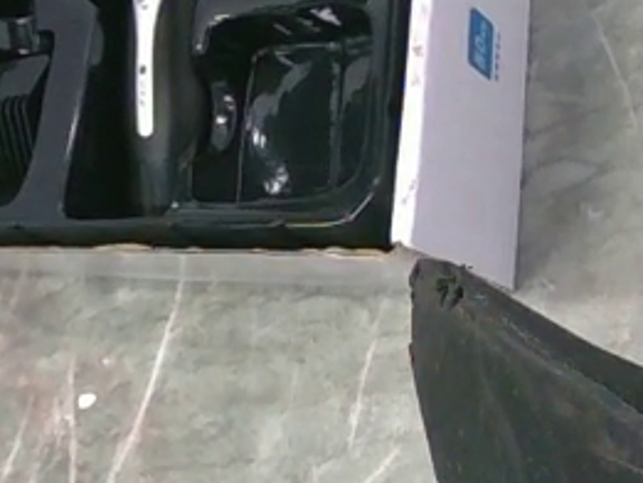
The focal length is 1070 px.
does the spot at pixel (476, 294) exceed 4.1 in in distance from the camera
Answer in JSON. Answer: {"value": true}
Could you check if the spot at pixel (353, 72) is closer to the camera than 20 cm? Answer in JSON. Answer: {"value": false}
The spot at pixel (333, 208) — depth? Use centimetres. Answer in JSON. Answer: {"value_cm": 26.8}
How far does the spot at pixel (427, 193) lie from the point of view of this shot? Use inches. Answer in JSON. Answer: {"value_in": 10.0}
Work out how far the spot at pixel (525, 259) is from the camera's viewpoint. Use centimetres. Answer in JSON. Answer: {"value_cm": 29.9}
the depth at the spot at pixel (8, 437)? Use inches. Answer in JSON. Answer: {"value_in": 15.3}
